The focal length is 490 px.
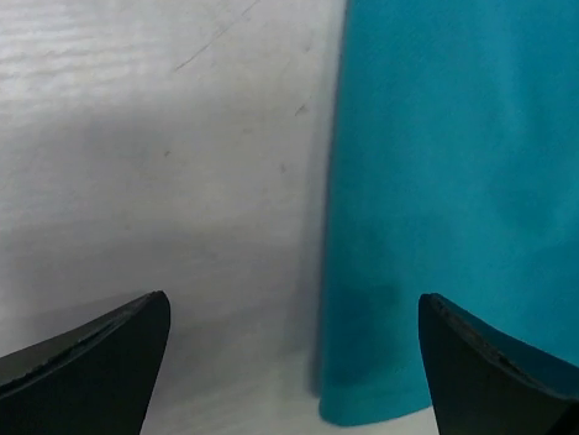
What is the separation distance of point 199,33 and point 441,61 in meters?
0.080

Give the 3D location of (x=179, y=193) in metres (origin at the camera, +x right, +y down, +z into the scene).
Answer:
(-0.033, -0.007, 0.148)

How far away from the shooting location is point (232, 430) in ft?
0.552

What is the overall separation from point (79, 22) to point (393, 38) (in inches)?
3.63

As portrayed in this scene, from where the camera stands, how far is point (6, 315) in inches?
5.31

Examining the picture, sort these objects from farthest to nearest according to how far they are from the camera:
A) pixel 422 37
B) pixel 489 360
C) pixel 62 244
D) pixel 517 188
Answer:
pixel 517 188
pixel 422 37
pixel 62 244
pixel 489 360

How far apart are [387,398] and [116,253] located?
112 mm

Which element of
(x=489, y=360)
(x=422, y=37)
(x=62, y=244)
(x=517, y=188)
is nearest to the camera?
(x=489, y=360)

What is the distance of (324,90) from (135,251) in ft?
0.256

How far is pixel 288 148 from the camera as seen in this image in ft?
0.521

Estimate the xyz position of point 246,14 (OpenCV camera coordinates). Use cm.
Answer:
(-1.3, -6.0, 14.7)

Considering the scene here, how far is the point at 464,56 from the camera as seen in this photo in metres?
0.168

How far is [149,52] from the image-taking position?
0.454ft

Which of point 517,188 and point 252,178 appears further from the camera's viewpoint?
point 517,188

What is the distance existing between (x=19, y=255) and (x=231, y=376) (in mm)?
76

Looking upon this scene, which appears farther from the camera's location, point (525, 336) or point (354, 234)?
point (525, 336)

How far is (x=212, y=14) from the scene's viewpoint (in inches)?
5.64

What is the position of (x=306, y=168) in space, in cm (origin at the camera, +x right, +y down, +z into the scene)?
(0.6, -1.6, 16.2)

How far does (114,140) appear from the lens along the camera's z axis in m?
0.138

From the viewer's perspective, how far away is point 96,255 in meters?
0.141

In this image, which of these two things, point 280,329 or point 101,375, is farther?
point 280,329

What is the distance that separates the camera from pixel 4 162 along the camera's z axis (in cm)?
12.9
